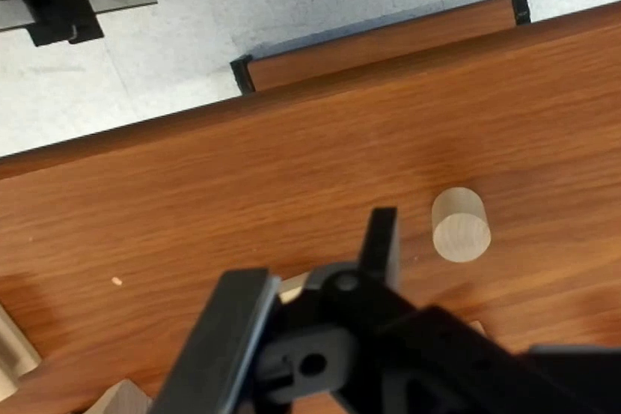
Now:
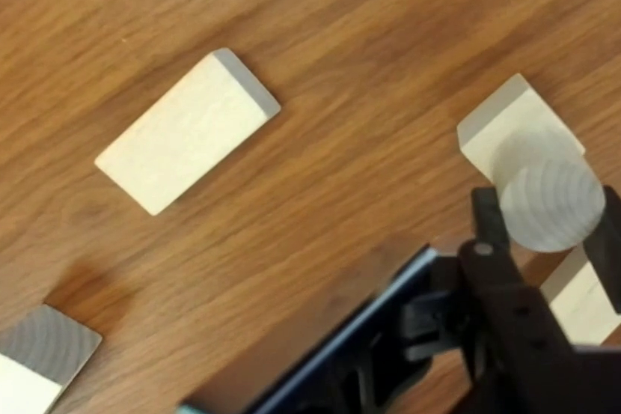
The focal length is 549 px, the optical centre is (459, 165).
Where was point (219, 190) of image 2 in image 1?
hidden
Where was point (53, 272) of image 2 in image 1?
[142, 361]
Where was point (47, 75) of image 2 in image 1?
[195, 256]
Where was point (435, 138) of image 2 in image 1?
hidden
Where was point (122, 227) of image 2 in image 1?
hidden
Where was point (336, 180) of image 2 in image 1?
hidden
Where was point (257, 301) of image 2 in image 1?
hidden
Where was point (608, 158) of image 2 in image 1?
hidden
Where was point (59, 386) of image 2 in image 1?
out of view
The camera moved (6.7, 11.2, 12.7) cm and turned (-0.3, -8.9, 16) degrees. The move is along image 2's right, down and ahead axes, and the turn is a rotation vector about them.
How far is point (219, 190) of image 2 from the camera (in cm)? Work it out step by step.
Match in image 1: hidden, so can't triangulate
Depth by eye ≈ 21.1 cm
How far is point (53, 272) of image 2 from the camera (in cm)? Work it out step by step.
Match in image 1: (142, 361)
Lens distortion: small
Corrected for the turn = (142, 361) rotated by (0.3, 8.9, -16) degrees = (306, 408)
Parallax in x = 306 - 53 = 253 px
Pixels from centre = 306 - 459 = -153 px
Depth = (focal length × move right - pixels from centre × move ahead) / parallax = (549 × 6.7 - (-153) × 12.7) / 253 = (3678.3 - (-1943.1)) / 253 = 5621.4 / 253 = 22.2 cm
